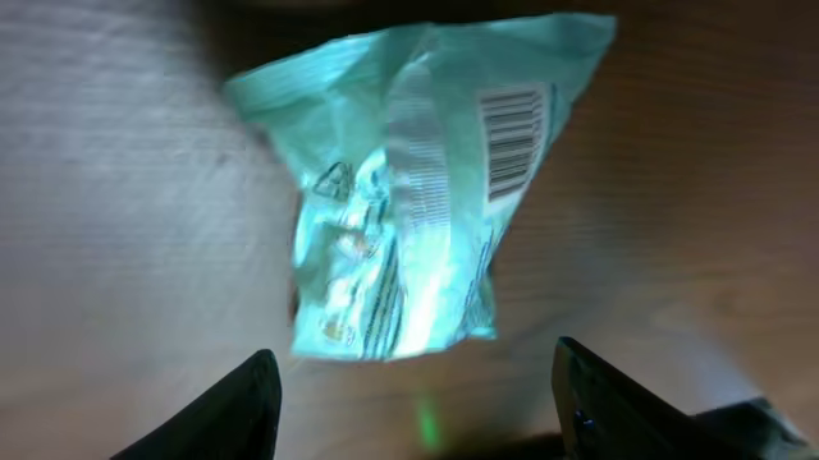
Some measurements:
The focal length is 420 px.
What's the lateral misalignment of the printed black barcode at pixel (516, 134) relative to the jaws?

1.1 inches right to line up with the printed black barcode at pixel (516, 134).

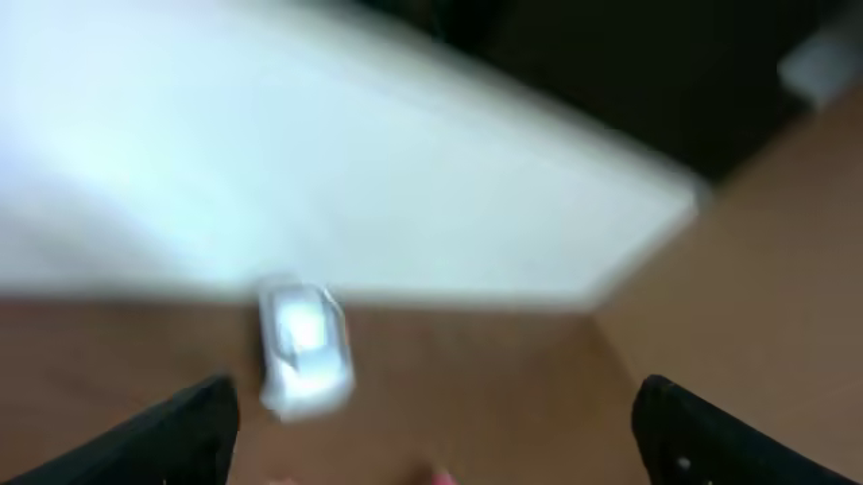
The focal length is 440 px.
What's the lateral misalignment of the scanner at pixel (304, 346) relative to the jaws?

5.9 inches left to line up with the scanner at pixel (304, 346).

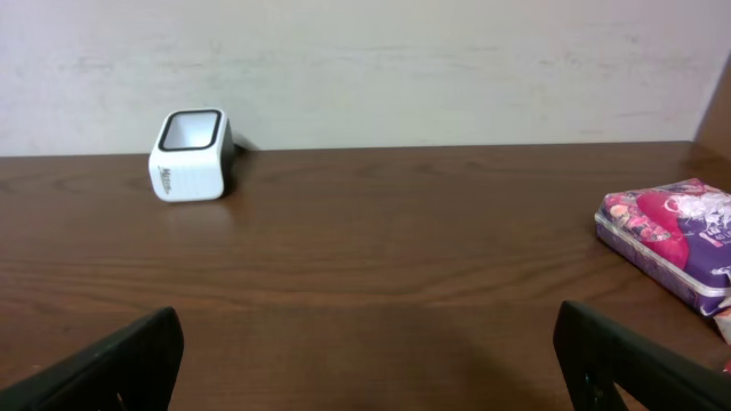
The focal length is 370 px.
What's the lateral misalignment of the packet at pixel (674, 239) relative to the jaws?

10.5 inches right to line up with the packet at pixel (674, 239).

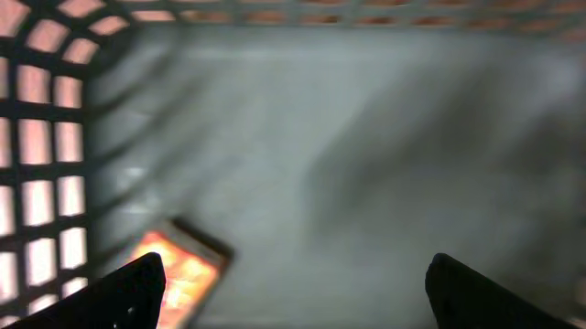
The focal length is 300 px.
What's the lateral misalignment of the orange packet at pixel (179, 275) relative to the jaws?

3.0 inches left to line up with the orange packet at pixel (179, 275).

